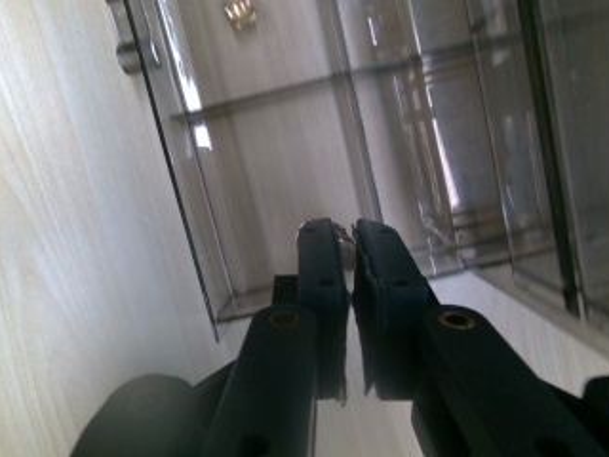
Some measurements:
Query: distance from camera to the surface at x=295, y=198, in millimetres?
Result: ~164 millimetres.
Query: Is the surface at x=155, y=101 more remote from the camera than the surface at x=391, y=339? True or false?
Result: True.
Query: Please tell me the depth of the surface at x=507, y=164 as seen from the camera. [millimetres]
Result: ~159 millimetres.
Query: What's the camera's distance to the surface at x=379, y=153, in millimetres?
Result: ~160 millimetres.
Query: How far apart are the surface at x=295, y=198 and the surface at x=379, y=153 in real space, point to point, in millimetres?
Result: ~37 millimetres.
